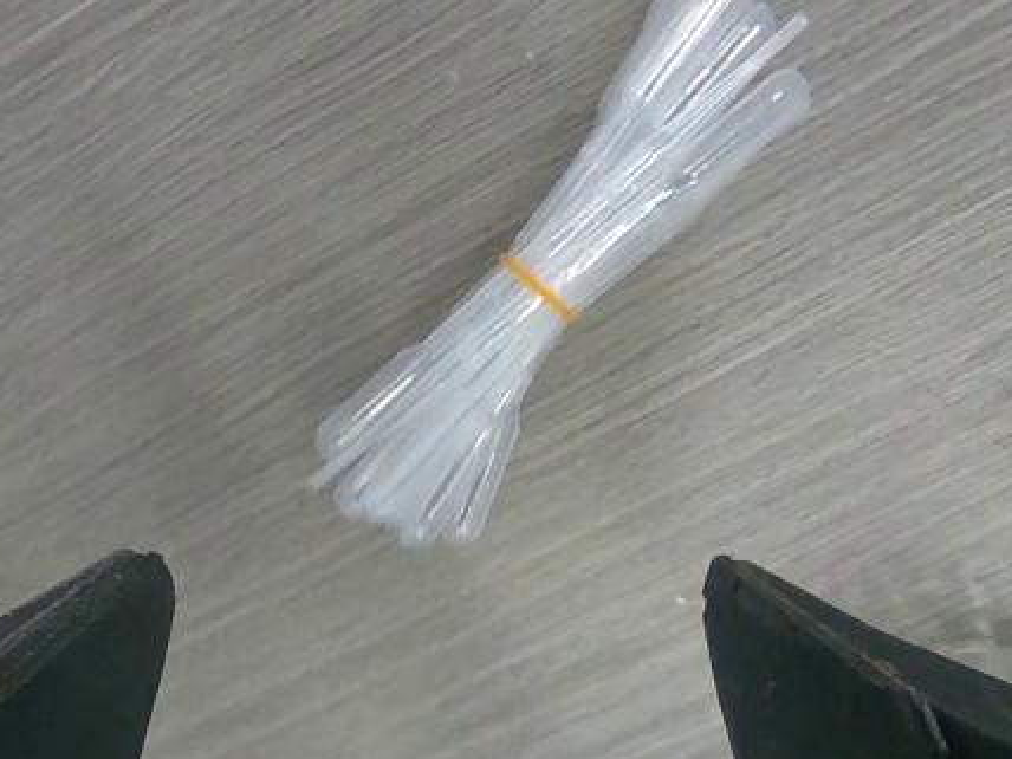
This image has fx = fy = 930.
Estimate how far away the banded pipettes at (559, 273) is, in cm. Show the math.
Real size ≈ 15.4 cm
Edges: (367, 520), (768, 8)
Size in pixels = sqrt((768 - 367)^2 + (520 - 8)^2) = 650 px
Distance = focal length * real size / size in pixels = 930 * 15.4 / 650 = 22.0 cm
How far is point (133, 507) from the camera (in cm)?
27.2
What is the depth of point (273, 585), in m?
0.272
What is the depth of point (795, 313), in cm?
24.7
